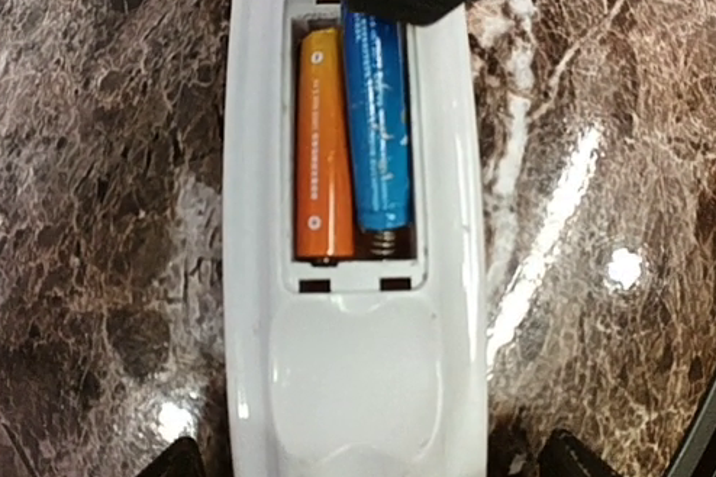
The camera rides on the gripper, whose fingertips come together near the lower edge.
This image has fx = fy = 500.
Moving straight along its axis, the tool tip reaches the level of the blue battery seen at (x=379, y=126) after 2.1 cm.
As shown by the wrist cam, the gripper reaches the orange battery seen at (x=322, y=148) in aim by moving up.
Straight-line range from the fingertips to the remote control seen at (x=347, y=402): 2.4 cm.
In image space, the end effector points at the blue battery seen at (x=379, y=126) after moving up.
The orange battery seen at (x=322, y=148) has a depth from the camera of 8.8 cm.
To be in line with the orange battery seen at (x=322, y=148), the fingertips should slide 1.0 cm left.
